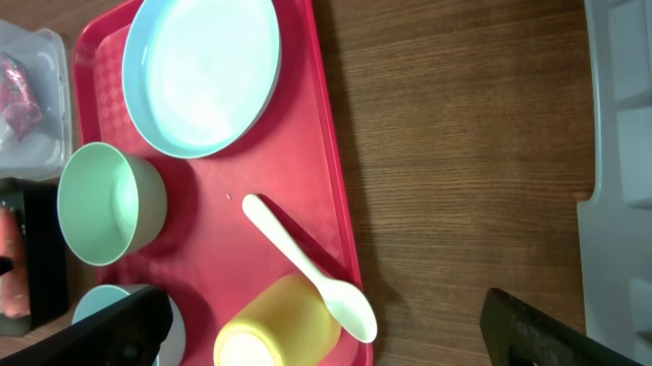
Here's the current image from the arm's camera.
distance from fingertips to the light blue bowl at column 202, row 60: 302mm.
the cup at column 112, row 198 depth from viewpoint: 366mm.
gripper advance to level with the white spoon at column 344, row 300: 118mm.
